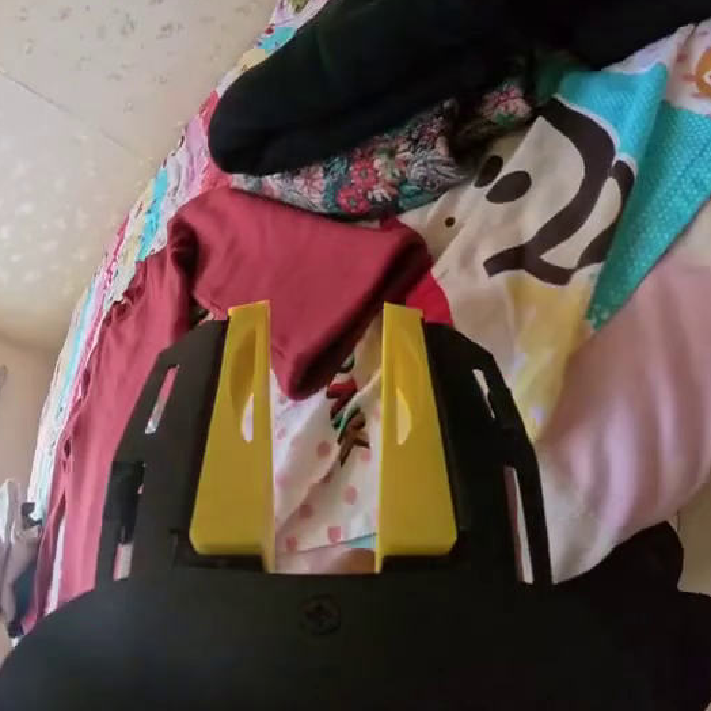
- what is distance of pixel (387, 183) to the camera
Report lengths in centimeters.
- 24.0 cm
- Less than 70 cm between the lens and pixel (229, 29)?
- no
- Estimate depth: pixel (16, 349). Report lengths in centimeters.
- 171.9 cm
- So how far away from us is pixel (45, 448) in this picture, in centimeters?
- 105.7 cm
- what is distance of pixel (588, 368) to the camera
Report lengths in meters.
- 0.141 m
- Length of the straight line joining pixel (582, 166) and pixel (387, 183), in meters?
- 0.126 m
